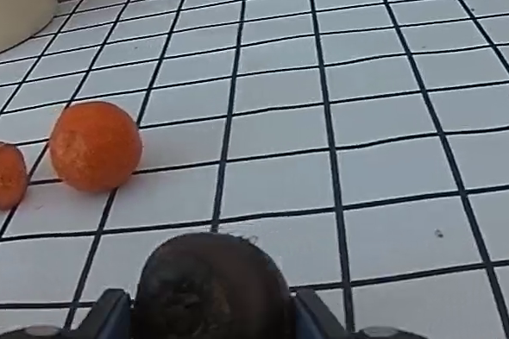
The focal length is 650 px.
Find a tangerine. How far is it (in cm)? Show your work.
Pixel: (95, 140)
Edges: (49, 147), (141, 147)
Size in pixels = 141 - 49 = 92 px
True size ~ 3.9 cm
Distance from the camera = focal length * true size / size in pixels = 650 * 3.9 / 92 = 27.6 cm
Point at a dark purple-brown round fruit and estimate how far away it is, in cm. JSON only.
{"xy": [215, 311], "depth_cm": 13.1}
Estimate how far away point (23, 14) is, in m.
0.459
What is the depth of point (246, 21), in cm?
40.8
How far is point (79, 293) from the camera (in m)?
0.224
